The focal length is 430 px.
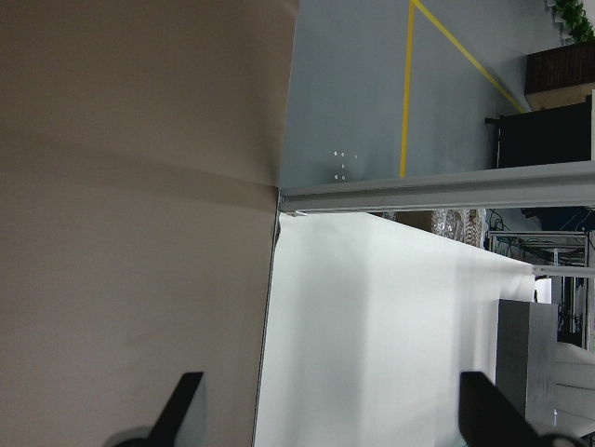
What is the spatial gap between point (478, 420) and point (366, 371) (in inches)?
24.57

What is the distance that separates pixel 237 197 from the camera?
52.2 centimetres

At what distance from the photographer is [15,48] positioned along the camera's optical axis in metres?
0.354

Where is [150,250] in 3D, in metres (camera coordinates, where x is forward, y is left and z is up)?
(0.436, 0.150, -0.029)

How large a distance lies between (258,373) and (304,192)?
0.237 meters

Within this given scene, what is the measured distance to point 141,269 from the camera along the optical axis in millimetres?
428

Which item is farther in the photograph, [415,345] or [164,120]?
[415,345]

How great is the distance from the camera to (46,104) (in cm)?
37.1

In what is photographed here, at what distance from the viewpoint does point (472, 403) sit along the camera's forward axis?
0.419 feet

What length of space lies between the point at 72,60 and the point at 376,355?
24.37 inches

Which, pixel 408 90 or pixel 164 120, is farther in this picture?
pixel 408 90

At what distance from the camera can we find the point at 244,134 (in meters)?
0.534

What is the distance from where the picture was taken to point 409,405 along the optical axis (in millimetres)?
802

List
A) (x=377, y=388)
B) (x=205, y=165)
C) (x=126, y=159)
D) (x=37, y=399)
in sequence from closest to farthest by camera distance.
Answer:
(x=37, y=399), (x=126, y=159), (x=205, y=165), (x=377, y=388)

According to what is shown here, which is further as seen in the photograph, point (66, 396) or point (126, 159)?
point (126, 159)

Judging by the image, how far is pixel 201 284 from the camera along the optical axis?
47.7 cm

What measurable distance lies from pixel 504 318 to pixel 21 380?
48.51 inches

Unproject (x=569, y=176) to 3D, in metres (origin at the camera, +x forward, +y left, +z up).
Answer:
(0.354, -0.223, 0.038)

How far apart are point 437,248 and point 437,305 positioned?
12.6 centimetres

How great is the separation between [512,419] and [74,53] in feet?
1.415

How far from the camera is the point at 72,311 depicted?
378mm

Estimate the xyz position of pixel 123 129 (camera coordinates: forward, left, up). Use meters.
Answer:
(0.421, 0.172, 0.090)

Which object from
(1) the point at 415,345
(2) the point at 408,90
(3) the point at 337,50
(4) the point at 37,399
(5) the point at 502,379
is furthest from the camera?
(2) the point at 408,90
